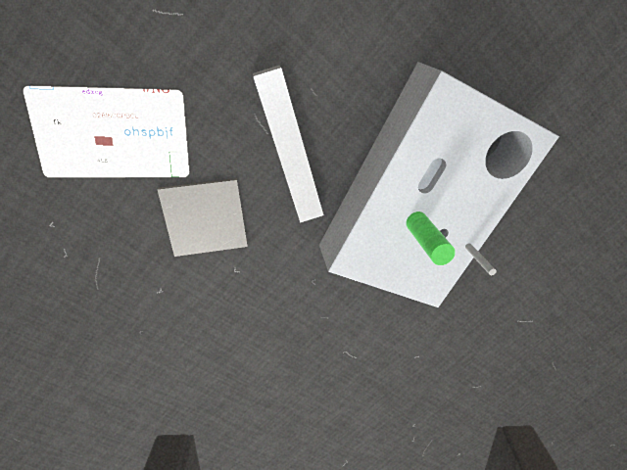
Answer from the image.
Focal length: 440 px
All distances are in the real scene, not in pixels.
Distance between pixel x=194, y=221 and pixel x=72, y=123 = 9.2 cm
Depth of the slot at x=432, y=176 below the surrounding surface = 0.7 cm
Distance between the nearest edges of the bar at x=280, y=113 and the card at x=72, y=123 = 4.3 cm
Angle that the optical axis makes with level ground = 60 deg
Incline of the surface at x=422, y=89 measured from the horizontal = 90 deg
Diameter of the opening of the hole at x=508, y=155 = 3.1 cm
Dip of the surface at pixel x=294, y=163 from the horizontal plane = 0 deg
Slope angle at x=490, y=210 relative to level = 0 deg
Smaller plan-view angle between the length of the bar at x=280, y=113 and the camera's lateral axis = 75 deg
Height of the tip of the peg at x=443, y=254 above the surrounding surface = 4.2 cm
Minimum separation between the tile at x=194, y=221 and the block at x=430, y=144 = 5.3 cm
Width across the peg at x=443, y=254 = 1.4 cm
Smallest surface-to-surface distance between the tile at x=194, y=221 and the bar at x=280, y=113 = 3.1 cm
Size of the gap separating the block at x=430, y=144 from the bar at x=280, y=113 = 1.2 cm
